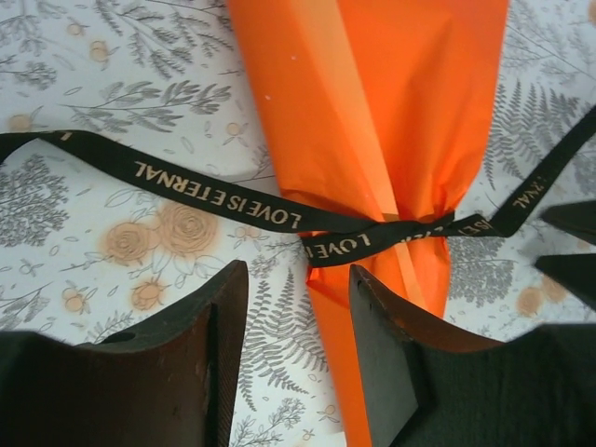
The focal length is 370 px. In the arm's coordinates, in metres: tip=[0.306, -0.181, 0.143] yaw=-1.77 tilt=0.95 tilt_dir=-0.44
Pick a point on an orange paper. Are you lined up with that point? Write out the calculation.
Orange paper: pixel (373, 92)
Spot straight below the gripper: (244, 256)
Gap right in the image ≈ 0.086 m
Gap up in the image ≈ 0.117 m
Image right, in the arm's axes = (cos(yaw), sin(yaw)) = (cos(-1.77), sin(-1.77)) = (-0.198, -0.980)
Image up, in the arm's axes = (-sin(yaw), cos(yaw)) = (0.980, -0.198)
Move = gap right * image right + gap up * image up = 0.086 * (-0.198, -0.980) + 0.117 * (0.980, -0.198) = (0.098, -0.107) m
Goal = tip + move = (0.306, -0.181) + (0.098, -0.107) = (0.404, -0.288) m
Distance to move = sqrt(0.098^2 + (-0.107)^2) = 0.145 m
Lined up (within 0.02 m)? 0.145 >= 0.02, so no
